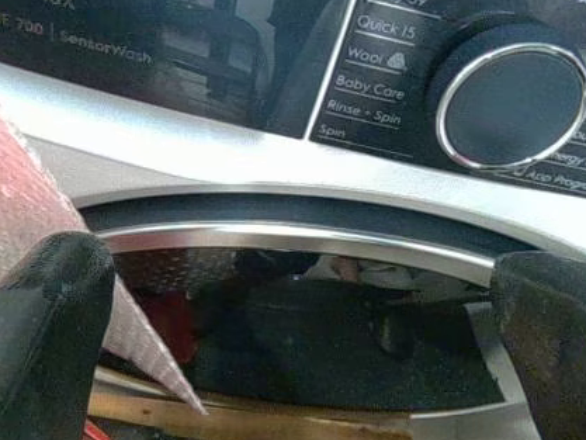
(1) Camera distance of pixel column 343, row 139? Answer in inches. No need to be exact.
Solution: 9
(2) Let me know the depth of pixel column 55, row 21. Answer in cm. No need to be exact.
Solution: 20
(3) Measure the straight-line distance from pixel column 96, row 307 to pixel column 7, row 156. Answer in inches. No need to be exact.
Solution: 5
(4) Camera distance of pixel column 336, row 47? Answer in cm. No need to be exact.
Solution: 20
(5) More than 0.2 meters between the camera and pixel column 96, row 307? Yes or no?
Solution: no
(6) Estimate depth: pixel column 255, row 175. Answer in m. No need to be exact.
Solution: 0.25
